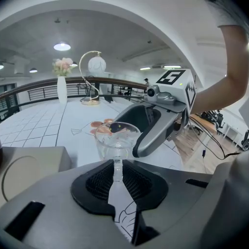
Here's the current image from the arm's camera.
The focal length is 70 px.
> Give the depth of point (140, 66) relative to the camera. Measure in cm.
507.0 centimetres
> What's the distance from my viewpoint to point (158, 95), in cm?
13.9 centimetres
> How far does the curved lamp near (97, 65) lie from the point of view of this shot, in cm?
38.7 centimetres
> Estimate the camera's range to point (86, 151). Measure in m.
0.153 metres
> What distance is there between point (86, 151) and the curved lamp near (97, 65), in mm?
528 millimetres
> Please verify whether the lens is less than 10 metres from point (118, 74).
yes
